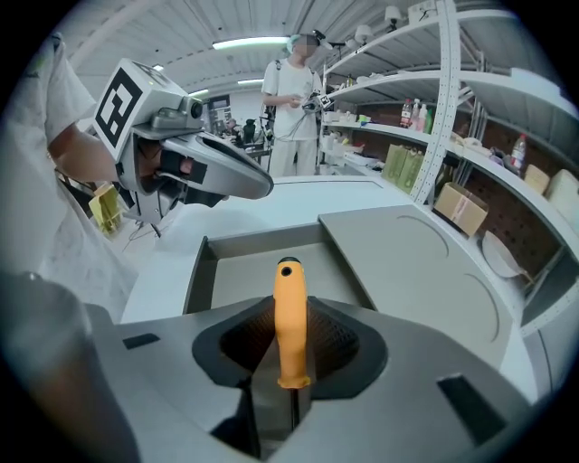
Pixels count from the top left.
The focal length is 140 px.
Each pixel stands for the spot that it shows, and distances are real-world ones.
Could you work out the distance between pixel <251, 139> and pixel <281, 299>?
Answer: Looks like 402.8cm.
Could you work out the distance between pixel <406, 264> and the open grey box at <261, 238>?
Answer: Looks like 15.3cm.
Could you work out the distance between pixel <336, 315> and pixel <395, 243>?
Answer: Looks like 10.3cm.
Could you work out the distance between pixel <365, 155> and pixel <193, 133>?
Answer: Looks like 166.5cm.
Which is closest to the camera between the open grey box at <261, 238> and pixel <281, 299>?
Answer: Pixel <281, 299> is nearer.
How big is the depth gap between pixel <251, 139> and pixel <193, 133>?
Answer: Estimated 300.9cm.
